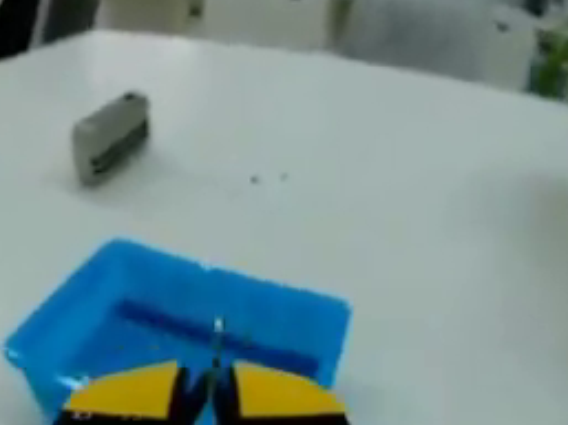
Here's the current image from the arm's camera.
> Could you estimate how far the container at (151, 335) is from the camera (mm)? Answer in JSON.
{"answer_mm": 308}
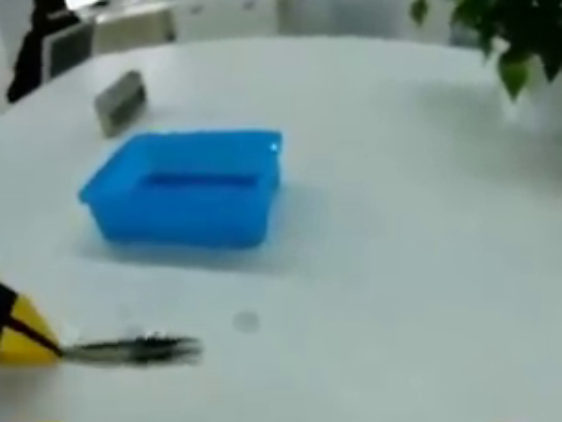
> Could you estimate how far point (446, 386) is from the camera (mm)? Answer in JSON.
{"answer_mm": 210}
